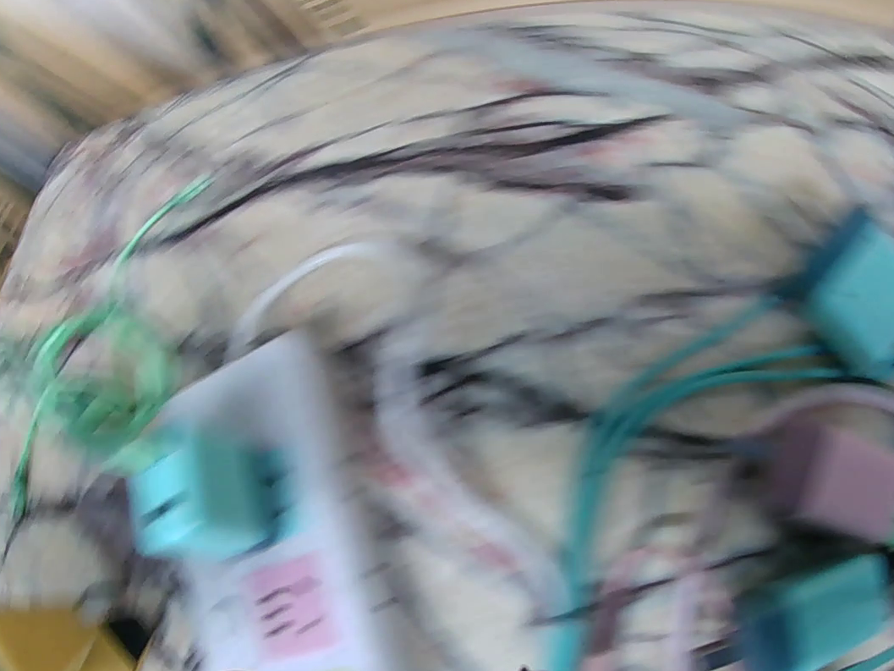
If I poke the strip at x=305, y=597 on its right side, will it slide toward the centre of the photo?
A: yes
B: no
B

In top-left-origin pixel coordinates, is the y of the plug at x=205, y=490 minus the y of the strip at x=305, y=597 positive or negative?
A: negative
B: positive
A

